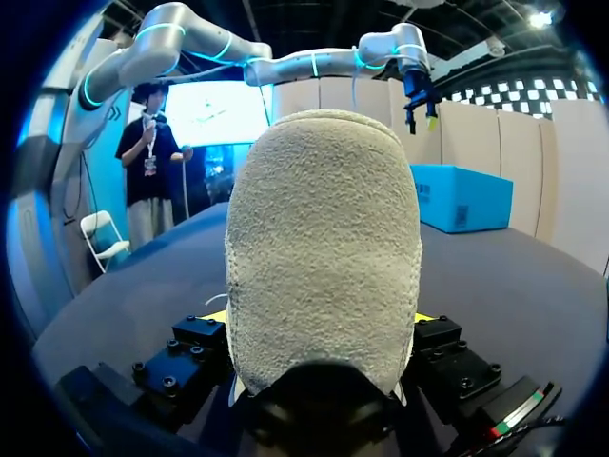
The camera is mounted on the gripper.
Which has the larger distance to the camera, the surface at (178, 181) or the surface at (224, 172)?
surface at (224, 172)
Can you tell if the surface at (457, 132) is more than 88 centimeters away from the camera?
Yes
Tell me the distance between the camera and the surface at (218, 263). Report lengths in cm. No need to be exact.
25
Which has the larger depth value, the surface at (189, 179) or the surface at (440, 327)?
surface at (189, 179)
